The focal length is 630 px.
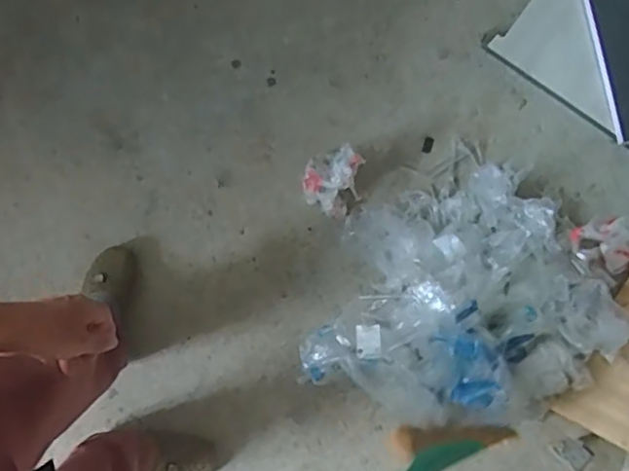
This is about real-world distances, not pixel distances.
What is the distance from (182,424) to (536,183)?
2.773ft

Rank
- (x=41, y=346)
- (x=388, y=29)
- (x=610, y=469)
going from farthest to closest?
(x=388, y=29) → (x=610, y=469) → (x=41, y=346)

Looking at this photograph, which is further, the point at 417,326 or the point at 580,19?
the point at 580,19

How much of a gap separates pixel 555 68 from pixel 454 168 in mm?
333

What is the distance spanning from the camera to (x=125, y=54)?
142.9 centimetres

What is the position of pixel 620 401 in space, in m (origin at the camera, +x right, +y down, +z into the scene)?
(0.548, 0.297, 1.123)

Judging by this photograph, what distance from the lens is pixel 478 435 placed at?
101.1cm

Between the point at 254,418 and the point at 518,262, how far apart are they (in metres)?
0.576

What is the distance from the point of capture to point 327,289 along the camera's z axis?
1233mm

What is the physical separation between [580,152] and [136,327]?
98.1cm

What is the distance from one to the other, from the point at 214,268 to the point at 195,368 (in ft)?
0.641

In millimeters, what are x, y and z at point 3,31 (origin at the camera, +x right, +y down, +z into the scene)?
(-721, -473, 1455)

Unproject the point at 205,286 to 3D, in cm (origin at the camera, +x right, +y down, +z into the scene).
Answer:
(-21.2, 10.0, 122.4)

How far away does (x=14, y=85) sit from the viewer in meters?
1.295

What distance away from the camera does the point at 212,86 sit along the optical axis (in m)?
1.364

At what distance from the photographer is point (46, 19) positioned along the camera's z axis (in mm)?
1414

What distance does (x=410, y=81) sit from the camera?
134.6cm

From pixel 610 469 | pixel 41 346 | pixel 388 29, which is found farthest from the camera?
pixel 388 29

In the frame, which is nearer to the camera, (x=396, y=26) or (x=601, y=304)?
(x=601, y=304)

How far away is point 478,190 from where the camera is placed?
1.252 metres

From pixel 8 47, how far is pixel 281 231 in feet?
2.613

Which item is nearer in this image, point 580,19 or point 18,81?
point 18,81

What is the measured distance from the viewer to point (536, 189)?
1.282 metres
